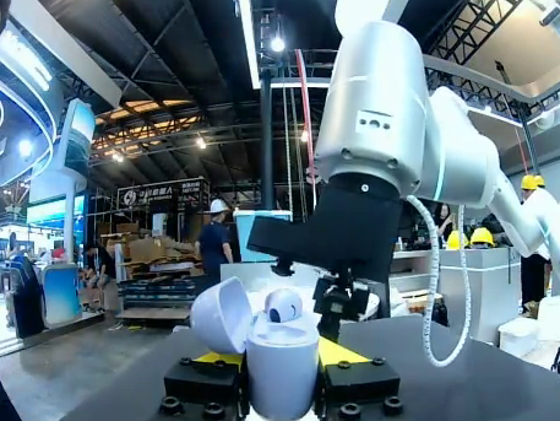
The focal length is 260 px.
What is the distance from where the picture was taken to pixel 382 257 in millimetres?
164

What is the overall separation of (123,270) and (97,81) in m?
2.645

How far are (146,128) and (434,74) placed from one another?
6.195m

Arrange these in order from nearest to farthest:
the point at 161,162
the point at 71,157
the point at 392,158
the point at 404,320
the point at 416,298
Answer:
the point at 392,158 → the point at 404,320 → the point at 416,298 → the point at 71,157 → the point at 161,162

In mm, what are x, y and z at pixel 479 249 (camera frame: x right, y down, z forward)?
(1449, 237, 1445)

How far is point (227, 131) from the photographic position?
5.848 meters

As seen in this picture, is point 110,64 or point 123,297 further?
point 110,64

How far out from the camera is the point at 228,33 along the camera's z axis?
3.348m

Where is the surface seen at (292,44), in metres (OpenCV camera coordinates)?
(0.159, -2.254, 2.976)

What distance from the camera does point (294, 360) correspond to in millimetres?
75

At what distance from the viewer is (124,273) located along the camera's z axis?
2.790 meters

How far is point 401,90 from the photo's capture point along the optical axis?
18.5 cm

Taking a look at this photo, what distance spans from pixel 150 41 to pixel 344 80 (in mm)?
4768

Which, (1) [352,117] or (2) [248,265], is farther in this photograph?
(2) [248,265]

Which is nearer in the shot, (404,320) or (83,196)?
(404,320)

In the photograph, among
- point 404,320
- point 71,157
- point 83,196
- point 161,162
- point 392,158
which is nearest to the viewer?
point 392,158

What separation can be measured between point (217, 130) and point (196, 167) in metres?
1.245

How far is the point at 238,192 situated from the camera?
6.309 m

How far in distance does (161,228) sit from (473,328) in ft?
15.168

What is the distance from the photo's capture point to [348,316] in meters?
0.171

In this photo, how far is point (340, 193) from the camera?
18.5 cm

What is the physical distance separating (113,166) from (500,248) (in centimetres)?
756.2

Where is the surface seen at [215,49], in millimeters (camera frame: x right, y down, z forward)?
(-1092, -2783, 3710)
